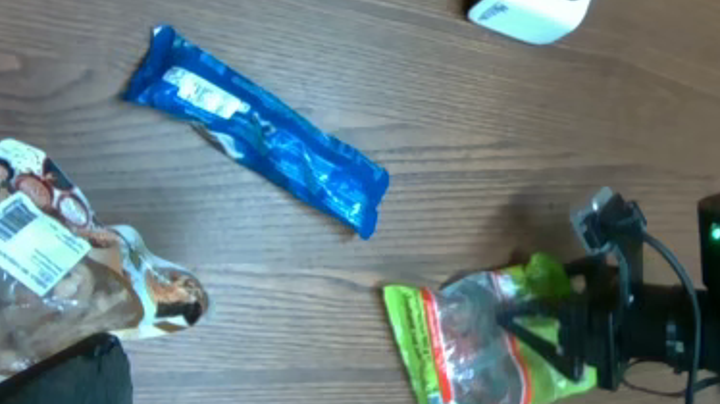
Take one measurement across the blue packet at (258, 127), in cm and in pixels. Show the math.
Actual span ~ 18.7 cm
Edge pixels: (143, 60), (381, 198)
Span in pixels = sqrt((381 - 143)**2 + (198 - 60)**2) = 275 px
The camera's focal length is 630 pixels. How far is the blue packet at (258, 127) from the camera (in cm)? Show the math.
Depth = focal length * actual span / span in pixels = 630 * 18.7 / 275 = 42.8 cm
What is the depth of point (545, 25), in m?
0.53
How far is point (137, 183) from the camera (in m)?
0.41
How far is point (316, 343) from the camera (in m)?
0.46
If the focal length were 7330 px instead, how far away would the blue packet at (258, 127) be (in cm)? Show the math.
Depth = focal length * actual span / span in pixels = 7330 * 18.7 / 275 = 498.4 cm
